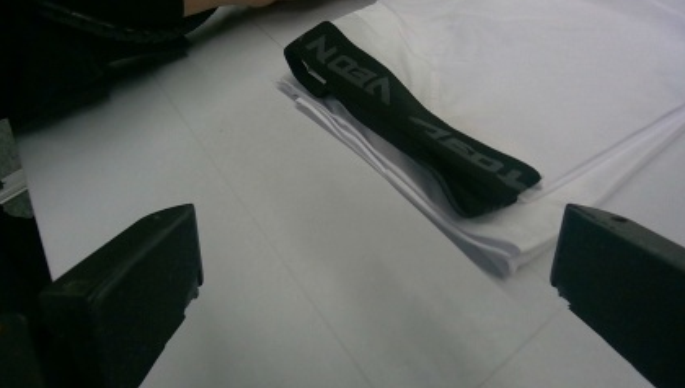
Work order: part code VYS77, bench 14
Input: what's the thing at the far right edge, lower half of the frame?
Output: a dark gripper jaw
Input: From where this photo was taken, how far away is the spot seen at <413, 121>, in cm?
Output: About 18.4 centimetres.
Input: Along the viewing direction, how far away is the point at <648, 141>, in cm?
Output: Somewhere near 19.2 centimetres.
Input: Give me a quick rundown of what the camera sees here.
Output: A folded stack of thin white material lies on a pale surface, with a black band bearing grey lettering on top of it. Two dark gripper jaws come in from the lower left and right, open with nothing between their tips. There's something dark in the upper left corner.
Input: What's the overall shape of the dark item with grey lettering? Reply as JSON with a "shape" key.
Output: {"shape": "long flattened loop"}
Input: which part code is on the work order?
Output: VYS77
